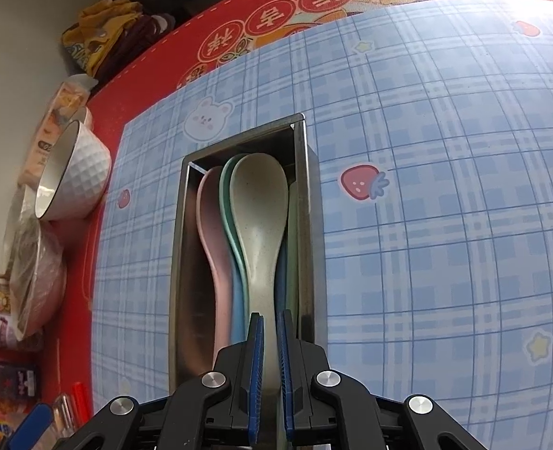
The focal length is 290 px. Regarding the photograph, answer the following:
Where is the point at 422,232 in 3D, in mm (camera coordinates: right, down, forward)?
(82, 3, 150)

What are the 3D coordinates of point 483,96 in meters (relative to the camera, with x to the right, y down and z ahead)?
(0.140, -0.092, 0.149)

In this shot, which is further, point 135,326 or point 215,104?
point 215,104

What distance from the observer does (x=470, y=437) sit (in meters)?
0.045

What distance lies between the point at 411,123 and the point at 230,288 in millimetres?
159

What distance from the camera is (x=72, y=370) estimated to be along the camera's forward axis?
0.965 feet

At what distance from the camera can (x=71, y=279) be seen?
0.346m

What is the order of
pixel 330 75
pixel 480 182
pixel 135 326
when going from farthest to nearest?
1. pixel 135 326
2. pixel 330 75
3. pixel 480 182

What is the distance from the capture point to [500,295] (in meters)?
0.118

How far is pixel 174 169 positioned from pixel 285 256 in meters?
0.170

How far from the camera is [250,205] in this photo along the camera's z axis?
18.1cm

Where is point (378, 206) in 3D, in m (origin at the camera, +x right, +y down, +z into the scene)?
(0.061, -0.012, 0.168)

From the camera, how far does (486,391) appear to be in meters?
0.105

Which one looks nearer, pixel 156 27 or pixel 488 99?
pixel 488 99

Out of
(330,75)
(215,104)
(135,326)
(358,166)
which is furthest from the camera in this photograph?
(215,104)

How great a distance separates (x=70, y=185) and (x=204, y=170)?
0.215 metres

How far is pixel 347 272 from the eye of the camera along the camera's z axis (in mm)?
166

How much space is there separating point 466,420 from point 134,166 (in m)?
0.391

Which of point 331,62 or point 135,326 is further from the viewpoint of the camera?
point 135,326

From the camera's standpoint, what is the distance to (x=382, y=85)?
19.0cm

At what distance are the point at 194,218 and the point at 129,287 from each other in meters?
0.132

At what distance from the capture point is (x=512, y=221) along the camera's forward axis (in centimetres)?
12.4

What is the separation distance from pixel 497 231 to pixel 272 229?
0.132m
